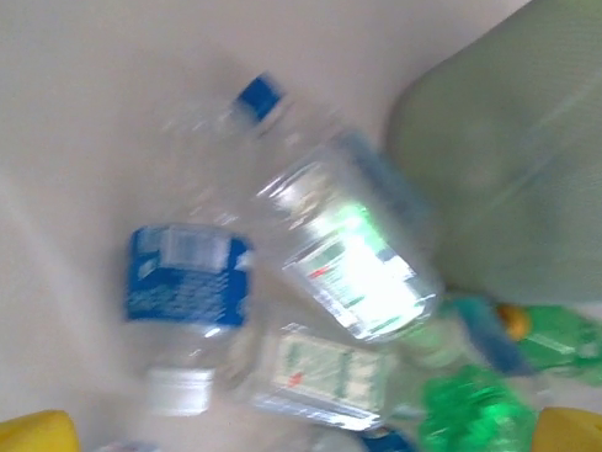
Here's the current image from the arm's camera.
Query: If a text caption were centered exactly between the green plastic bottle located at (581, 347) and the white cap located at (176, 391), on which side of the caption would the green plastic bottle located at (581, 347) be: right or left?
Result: Right
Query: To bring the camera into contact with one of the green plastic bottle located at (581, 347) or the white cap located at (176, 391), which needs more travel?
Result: The green plastic bottle
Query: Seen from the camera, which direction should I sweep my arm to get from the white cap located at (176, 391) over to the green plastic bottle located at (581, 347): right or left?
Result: Right
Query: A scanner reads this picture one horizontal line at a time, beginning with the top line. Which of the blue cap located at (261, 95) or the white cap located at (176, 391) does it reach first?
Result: The blue cap
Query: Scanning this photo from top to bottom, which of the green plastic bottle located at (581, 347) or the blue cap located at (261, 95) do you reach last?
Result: The green plastic bottle
